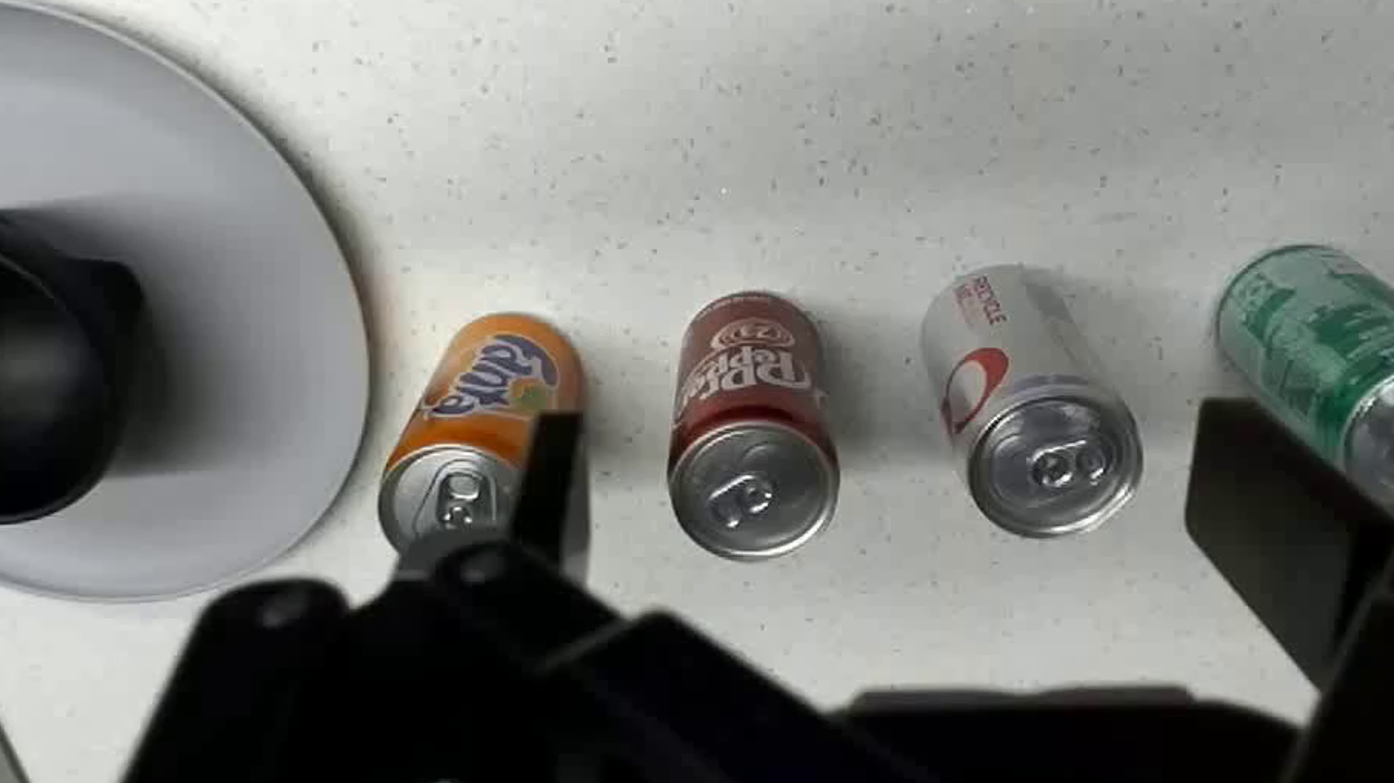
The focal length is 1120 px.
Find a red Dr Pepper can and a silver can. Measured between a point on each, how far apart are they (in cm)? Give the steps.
Red Dr Pepper can: at (754, 471), depth ≈ 36.0 cm
Silver can: at (1034, 417), depth ≈ 34.6 cm
Offset across the image ≈ 8.7 cm
Depth offset = 36.0 - 34.6 = 1.4 cm
Total distance = √(offset across the image² + depth offset²) = √(8.7² + 1.4²) = 8.8 cm
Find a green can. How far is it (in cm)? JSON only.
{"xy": [1377, 383], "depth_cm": 33.9}
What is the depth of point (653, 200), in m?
0.432
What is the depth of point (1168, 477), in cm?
47.2
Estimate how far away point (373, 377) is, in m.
0.469
